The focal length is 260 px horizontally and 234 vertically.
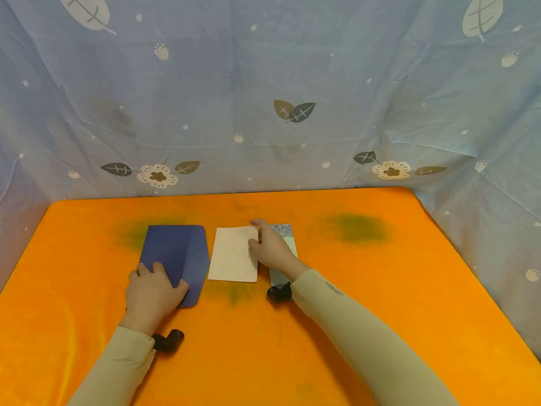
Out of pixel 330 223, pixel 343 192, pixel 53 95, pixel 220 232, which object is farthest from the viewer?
pixel 343 192

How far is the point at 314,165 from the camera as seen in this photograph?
695 millimetres

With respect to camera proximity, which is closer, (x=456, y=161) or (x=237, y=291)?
(x=237, y=291)

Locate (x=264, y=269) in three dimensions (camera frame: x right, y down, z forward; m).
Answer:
(-0.013, 0.161, 0.570)

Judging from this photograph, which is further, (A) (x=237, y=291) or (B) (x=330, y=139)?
(B) (x=330, y=139)

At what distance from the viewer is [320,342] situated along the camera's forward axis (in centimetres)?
48.8

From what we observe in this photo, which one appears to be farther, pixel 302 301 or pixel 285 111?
pixel 285 111

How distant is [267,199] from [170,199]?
0.864 ft

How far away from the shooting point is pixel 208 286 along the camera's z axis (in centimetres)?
53.4

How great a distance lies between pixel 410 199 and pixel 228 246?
0.55 m

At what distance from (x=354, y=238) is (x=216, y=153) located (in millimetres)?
404

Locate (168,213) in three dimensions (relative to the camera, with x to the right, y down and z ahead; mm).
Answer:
(-262, 30, 658)

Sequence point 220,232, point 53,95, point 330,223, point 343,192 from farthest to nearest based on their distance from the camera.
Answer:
point 343,192
point 330,223
point 220,232
point 53,95

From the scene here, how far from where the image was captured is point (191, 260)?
56.9cm

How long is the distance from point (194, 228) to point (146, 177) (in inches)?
7.32

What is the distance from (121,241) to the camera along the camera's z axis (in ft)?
1.93

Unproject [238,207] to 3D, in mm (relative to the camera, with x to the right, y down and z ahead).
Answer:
(-86, 12, 694)

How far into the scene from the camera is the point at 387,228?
694mm

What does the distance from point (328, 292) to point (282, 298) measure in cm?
11.1

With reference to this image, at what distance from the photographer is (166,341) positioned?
1.407 ft

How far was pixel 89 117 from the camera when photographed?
484mm

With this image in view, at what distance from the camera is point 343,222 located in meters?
0.69

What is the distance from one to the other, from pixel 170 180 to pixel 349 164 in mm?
469
